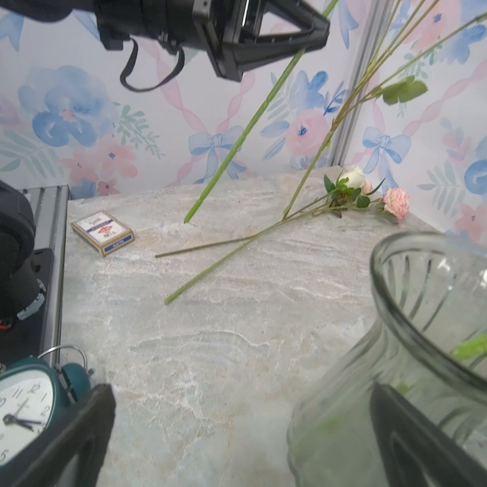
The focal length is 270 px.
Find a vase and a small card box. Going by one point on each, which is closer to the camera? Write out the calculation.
Vase: pixel (448, 289), depth: about 16.1 cm
Small card box: pixel (99, 227), depth: about 45.8 cm
Compare the depths: 16.1 < 45.8
Closer: vase
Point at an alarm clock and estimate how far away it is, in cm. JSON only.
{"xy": [13, 406], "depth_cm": 22.7}
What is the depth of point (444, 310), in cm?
16.3
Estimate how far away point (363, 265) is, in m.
0.47
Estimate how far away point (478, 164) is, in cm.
53.4
